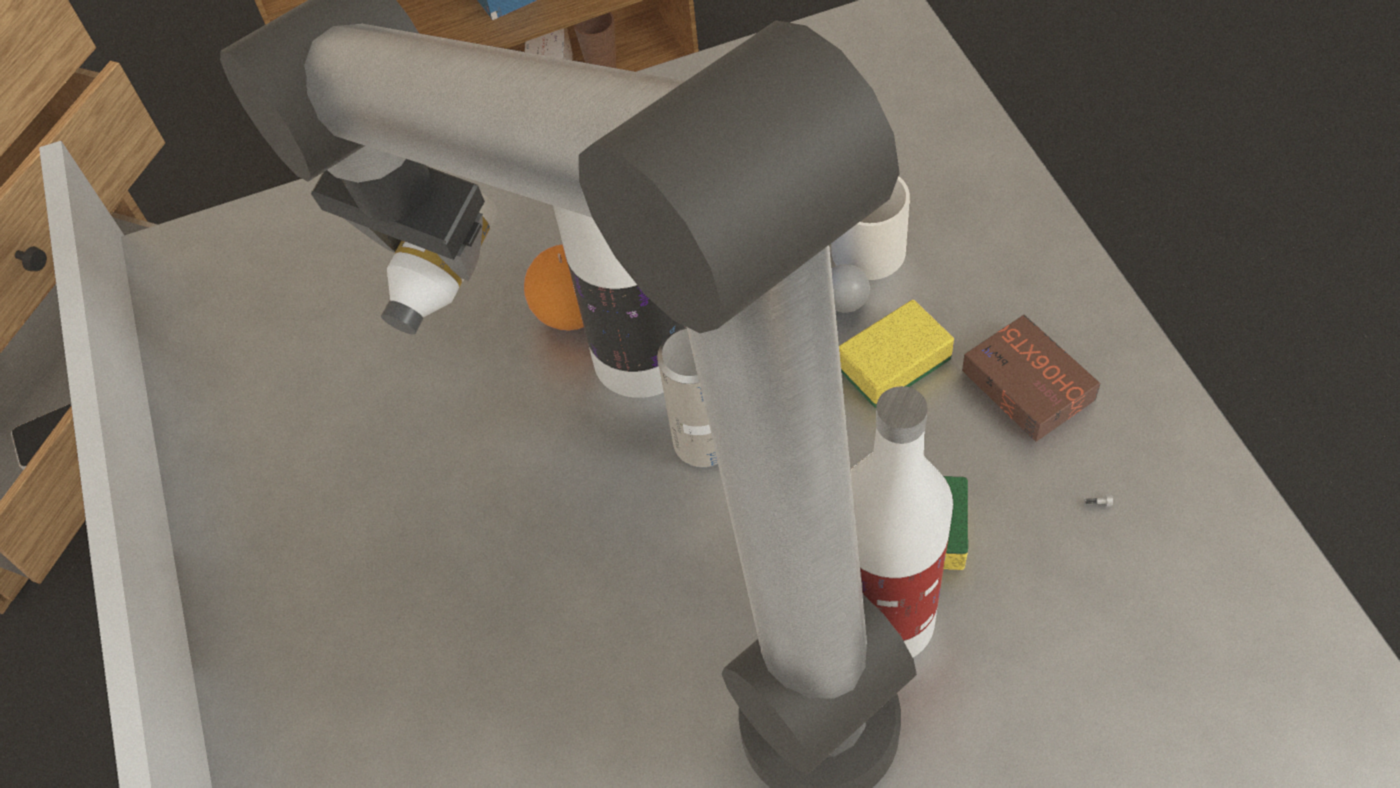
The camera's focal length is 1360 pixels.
(1) Of the bottle located at 902,519 and the sponge located at 895,351, which one is farther from the camera? Return JSON.
Solution: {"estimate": "sponge"}
(2) what is distance of the box located at 1030,377 to the camera
[meters] Return JSON.
Solution: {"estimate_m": 1.134}
(3) Verify: the ball located at 849,287 has smaller depth from the camera than the point at 83,566. Return JSON.
Solution: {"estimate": true}
(4) please estimate depth for the point at 457,733
[meters] Return JSON.
Solution: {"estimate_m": 1.030}
(5) Given the point at 892,370 and the point at 921,576, return the one farther from the camera. Return JSON.
Solution: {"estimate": "point at 892,370"}
